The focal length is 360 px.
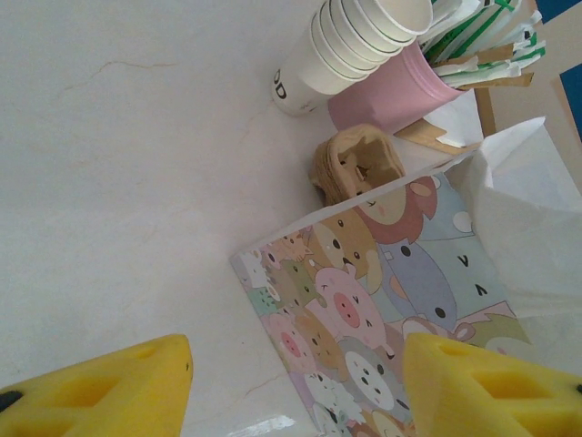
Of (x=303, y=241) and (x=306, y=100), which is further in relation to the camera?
(x=306, y=100)

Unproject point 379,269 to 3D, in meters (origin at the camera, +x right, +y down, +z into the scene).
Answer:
(0.050, 0.029, 0.204)

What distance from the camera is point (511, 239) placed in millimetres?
147

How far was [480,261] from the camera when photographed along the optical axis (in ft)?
0.510

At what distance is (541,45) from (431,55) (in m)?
0.107

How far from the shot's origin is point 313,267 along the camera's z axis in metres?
0.256

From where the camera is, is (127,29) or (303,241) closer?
(303,241)

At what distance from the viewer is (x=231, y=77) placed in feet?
1.419

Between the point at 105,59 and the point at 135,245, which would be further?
the point at 105,59

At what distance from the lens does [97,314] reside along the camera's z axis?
302 mm

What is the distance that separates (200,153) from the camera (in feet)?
1.273

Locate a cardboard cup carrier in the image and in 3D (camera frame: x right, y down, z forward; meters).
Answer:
[359, 164], at (0.087, -0.069, 0.459)

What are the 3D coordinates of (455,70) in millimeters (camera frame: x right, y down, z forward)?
(171, -154, 370)

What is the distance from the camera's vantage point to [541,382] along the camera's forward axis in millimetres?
65

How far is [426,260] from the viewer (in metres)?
0.176

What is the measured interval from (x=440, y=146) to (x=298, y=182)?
0.301m

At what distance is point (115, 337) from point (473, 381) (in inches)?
12.22

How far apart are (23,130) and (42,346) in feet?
0.596
